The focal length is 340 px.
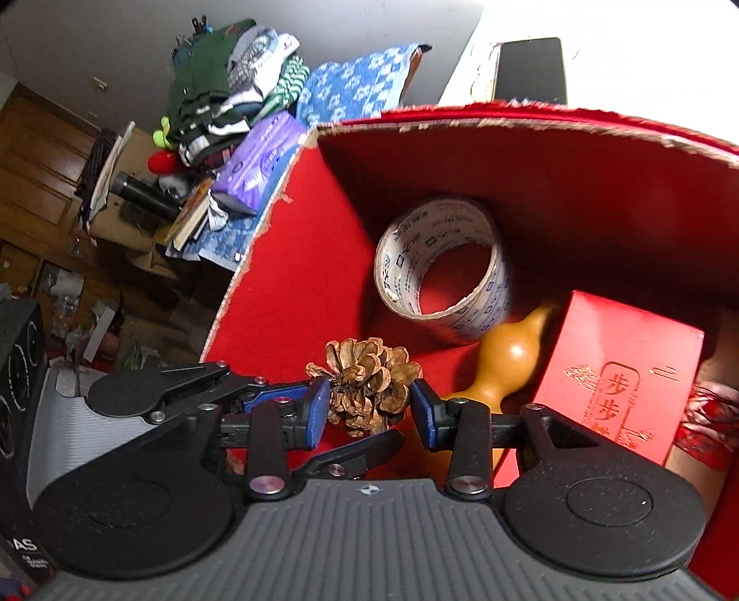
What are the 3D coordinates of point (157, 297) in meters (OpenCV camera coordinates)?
(-1.274, -0.035, 1.762)

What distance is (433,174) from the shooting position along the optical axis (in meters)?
0.17

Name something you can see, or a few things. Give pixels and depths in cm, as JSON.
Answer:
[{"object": "red packet", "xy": [619, 370], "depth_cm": 12.1}, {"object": "tape roll", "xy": [444, 278], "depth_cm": 23.3}]

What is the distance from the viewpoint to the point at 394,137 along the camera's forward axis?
149 mm

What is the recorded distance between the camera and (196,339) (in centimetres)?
163.2

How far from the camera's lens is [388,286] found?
0.20 m

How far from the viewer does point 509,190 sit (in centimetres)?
14.9

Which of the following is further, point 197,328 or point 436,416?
point 197,328

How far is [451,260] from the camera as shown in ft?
0.77

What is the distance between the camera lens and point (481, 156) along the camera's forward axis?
135 mm

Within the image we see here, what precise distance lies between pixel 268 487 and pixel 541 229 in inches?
6.72

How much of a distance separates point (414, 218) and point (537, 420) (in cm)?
15.0

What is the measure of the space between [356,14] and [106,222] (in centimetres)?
79.5

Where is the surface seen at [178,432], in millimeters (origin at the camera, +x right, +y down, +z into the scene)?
(-49, 33, 73)

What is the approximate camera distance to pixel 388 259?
20.7 centimetres

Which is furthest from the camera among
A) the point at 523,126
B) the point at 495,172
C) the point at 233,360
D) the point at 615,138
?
the point at 233,360

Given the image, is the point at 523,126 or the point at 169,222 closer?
the point at 523,126

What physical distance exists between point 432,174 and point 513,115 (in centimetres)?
6.9
